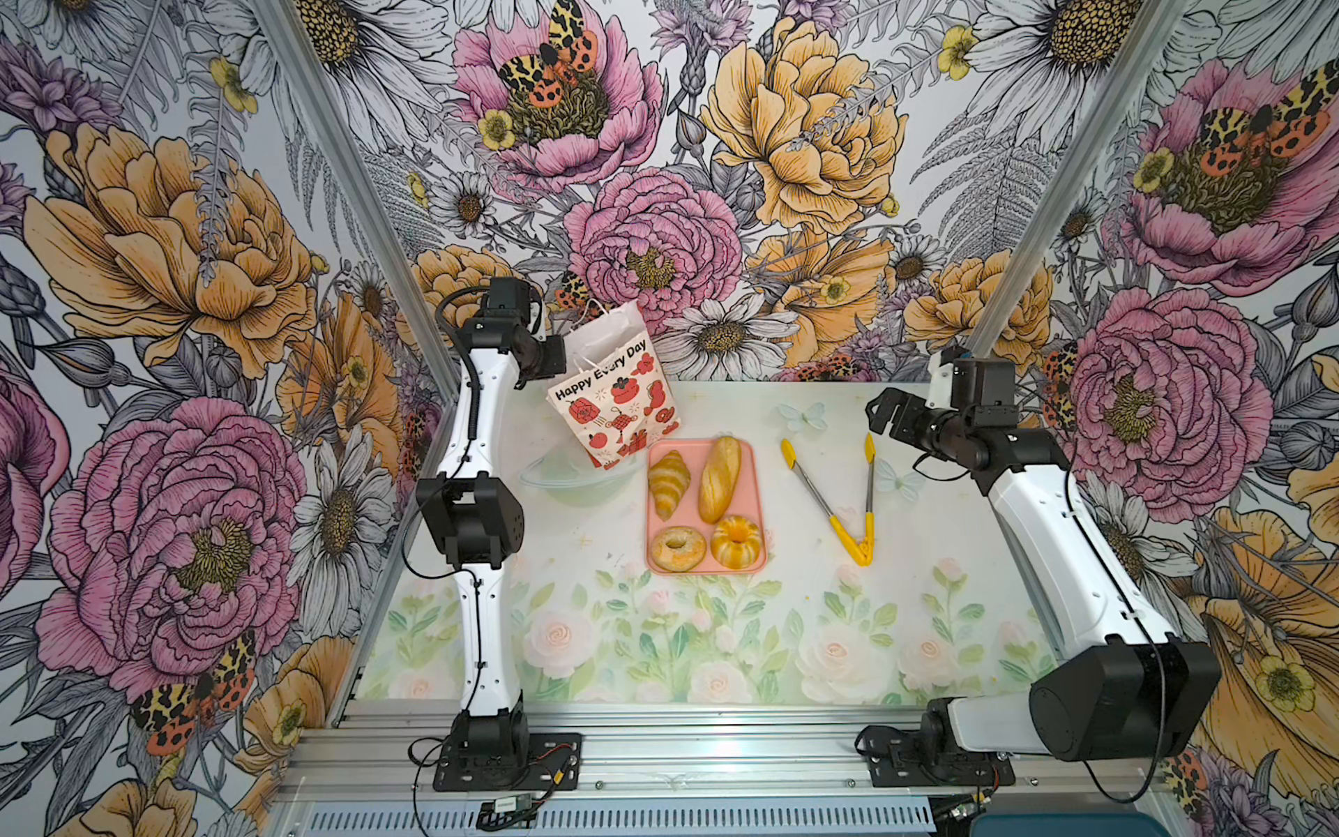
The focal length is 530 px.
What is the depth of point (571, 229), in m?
0.977
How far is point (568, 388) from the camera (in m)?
0.922
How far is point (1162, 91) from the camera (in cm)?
74.6
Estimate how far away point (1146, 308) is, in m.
0.769
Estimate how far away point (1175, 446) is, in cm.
72.8
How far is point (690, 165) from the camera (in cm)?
89.9
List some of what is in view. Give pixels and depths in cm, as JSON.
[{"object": "yellow steel tongs", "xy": [864, 551], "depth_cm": 94.5}, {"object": "long bread roll", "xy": [722, 464], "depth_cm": 104.3}, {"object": "glazed donut", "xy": [674, 549], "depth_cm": 93.4}, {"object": "bundt cake bread", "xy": [736, 541], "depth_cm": 94.4}]
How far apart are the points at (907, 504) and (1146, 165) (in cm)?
63.9
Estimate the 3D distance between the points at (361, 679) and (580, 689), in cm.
34.7
